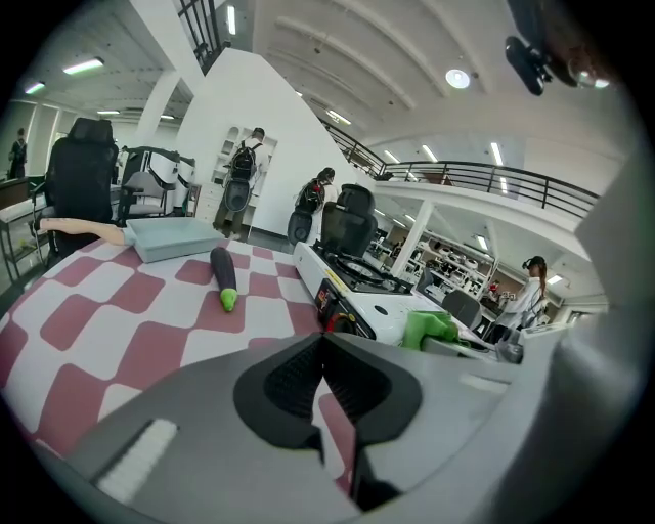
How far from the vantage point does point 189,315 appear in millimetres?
159

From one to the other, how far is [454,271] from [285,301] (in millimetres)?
4036

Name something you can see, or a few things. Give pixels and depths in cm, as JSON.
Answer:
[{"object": "stove", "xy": [364, 292], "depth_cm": 25.6}]

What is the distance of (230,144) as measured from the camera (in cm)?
214.2

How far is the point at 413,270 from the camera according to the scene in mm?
4222

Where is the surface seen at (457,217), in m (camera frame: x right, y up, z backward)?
(3.843, 1.190, -3.479)

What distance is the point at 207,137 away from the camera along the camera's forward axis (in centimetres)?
191.2

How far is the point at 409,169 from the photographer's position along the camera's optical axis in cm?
416.5

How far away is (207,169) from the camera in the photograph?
2142mm

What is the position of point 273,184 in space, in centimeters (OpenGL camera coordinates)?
(-96.8, 147.8, -280.9)

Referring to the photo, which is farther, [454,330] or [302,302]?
[302,302]

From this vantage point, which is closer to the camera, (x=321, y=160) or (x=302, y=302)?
(x=302, y=302)

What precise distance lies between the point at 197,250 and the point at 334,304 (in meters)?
0.309

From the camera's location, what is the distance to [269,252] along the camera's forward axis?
1.568ft

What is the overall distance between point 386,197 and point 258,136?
4.593 meters

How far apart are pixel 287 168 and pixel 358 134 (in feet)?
18.419

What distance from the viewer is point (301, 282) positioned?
14.76 inches

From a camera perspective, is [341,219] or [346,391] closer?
[346,391]
